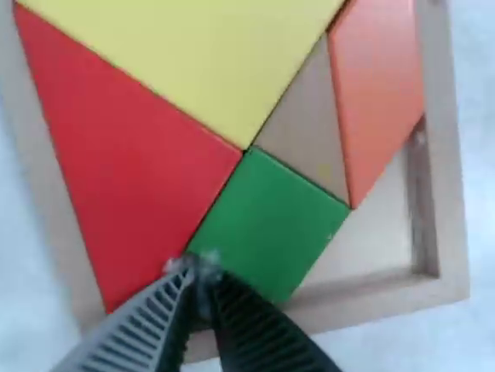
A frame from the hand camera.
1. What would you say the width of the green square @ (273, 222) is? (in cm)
3.4
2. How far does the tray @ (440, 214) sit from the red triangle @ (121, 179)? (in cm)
9.2
